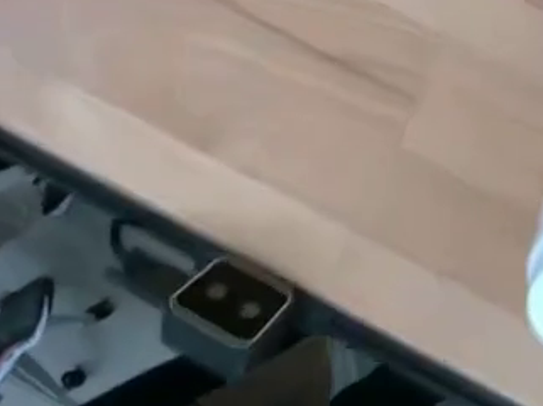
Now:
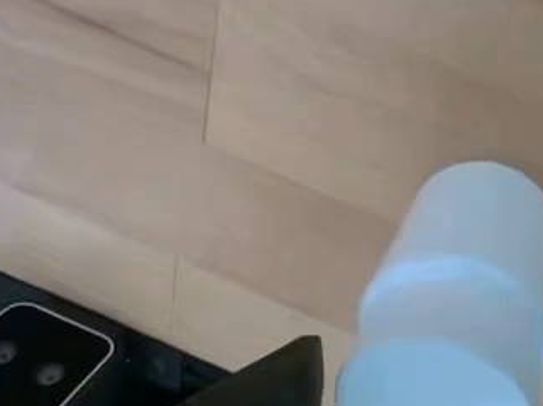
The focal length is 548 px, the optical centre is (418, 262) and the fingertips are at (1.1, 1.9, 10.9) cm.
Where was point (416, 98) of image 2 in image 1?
out of view
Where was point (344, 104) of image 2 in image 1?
[509, 125]
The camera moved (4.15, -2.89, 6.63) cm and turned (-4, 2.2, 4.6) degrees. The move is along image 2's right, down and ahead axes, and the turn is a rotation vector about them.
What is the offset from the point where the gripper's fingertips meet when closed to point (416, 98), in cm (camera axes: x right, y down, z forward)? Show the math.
In image 1: out of view, so can't triangulate
Depth by eye: about 13.8 cm
Right of the camera = (x - centre x) * depth / focal length = (416 - 418) * 13.8 / 548 = -0.1 cm
Down from the camera = (y - centre y) * depth / focal length = (98 - 262) * 13.8 / 548 = -4.1 cm
From the fingertips = (right, down, depth) - fingertips = (-0.1, -4.1, 13.8) - (1.1, 1.9, 10.9) = (-1.2, -6.0, 2.9) cm
Between the fingers? no
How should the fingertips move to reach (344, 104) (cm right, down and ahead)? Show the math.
In image 1: (509, 125)
Lens distortion: small
Without the rotation = (509, 125) rotated by (4, -2.2, -4.6) degrees = (476, 78)
Parallax in x = 476 - 344 = 132 px
Pixels from centre = 476 - 418 = 58 px
Depth = (focal length * move right - pixels from centre * move ahead) / parallax = (548 * 4.15 - 58 * 6.63) / 132 = (2274.2 - 384.54) / 132 = 1889.66 / 132 = 14.3 cm
Right of the camera = (x - centre x) * depth / focal length = (344 - 418) * 14.3 / 548 = -1.9 cm
Down from the camera = (y - centre y) * depth / focal length = (104 - 262) * 14.3 / 548 = -4.1 cm
From the fingertips = (right, down, depth) - fingertips = (-1.9, -4.1, 14.3) - (1.1, 1.9, 10.9) = (-3.0, -6.0, 3.4) cm
Between the fingers? no
